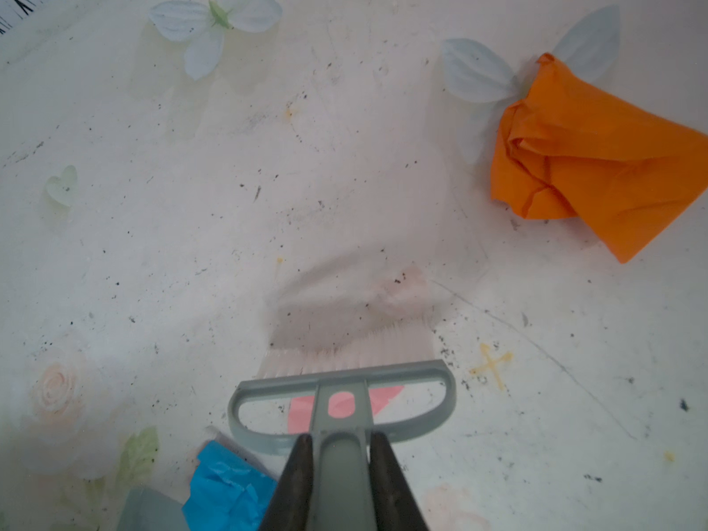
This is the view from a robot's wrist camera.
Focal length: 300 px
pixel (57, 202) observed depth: 246 mm
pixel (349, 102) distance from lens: 215 mm
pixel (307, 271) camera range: 204 mm
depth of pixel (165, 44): 247 mm
